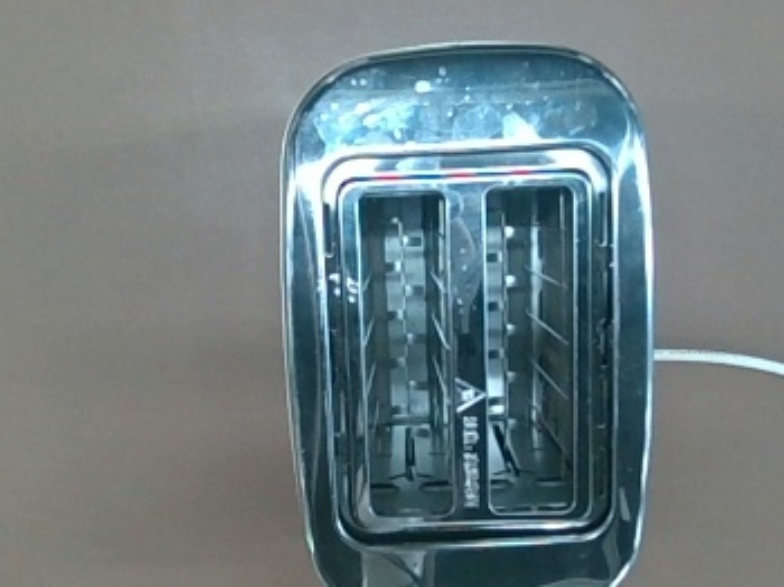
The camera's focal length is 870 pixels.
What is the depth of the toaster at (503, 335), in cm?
36.7
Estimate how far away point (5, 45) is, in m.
0.527
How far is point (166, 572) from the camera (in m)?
0.576
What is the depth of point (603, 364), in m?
0.370
